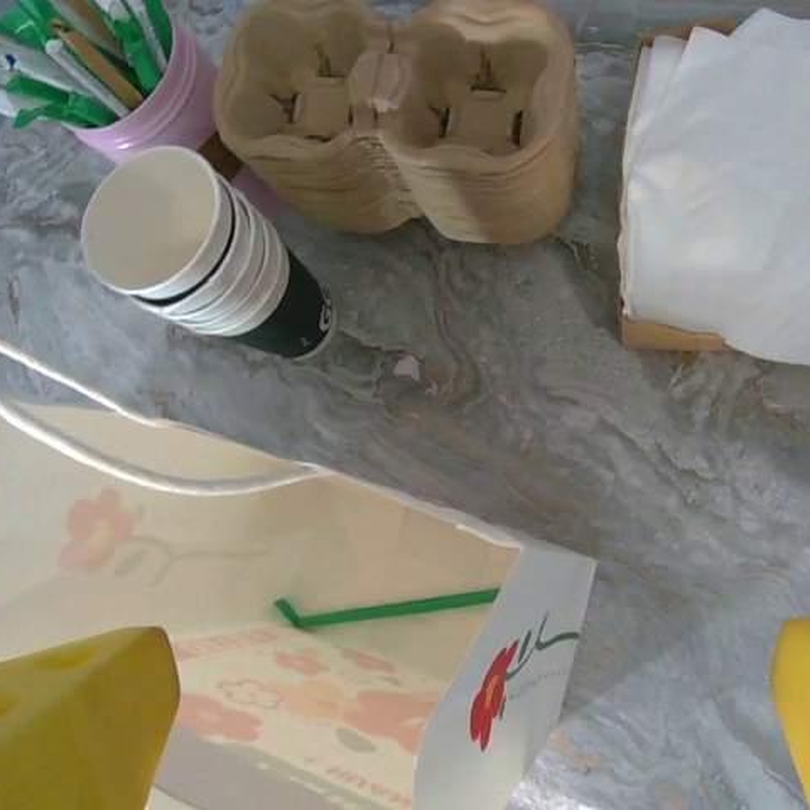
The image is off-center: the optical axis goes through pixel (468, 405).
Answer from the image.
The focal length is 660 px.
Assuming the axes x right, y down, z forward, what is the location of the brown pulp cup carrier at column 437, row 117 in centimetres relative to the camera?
(-1.8, -17.7, 40.3)

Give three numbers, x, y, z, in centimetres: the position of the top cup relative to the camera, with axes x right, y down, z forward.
(-17.7, -10.1, 37.2)

